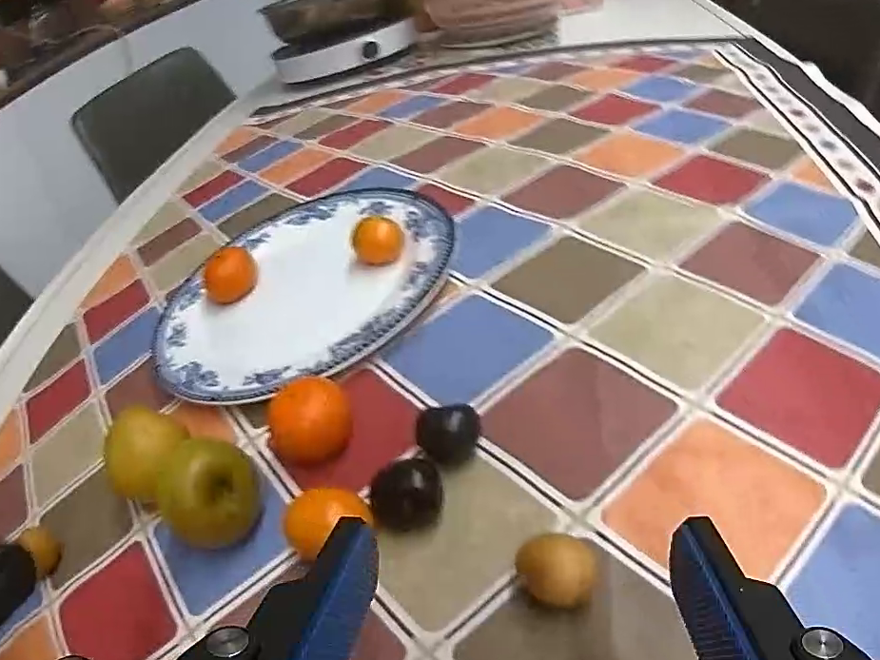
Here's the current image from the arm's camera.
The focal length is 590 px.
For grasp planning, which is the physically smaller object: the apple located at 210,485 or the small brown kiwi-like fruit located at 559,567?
the small brown kiwi-like fruit
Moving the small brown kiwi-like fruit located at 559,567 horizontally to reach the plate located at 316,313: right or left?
left
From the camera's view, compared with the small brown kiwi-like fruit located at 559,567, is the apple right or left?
left
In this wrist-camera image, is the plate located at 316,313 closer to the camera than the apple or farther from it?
farther
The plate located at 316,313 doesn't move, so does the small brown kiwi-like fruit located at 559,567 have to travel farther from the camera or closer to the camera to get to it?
farther
